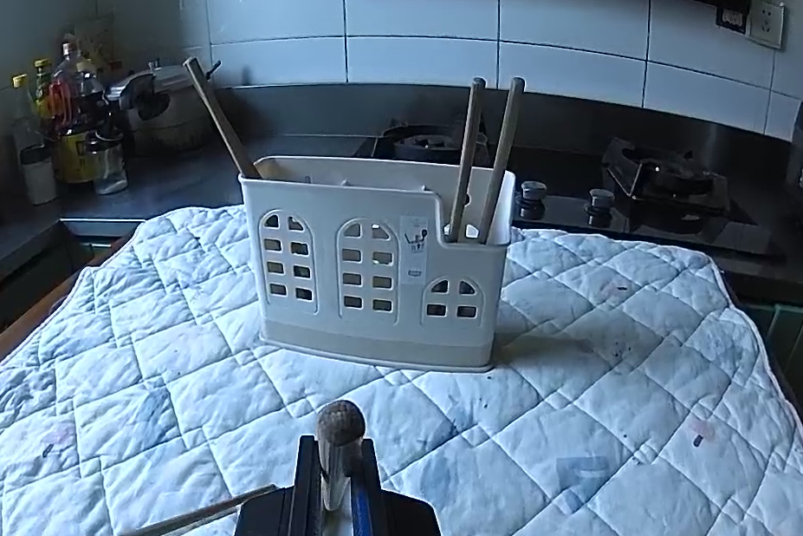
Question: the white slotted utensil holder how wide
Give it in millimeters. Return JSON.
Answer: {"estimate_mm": 186}

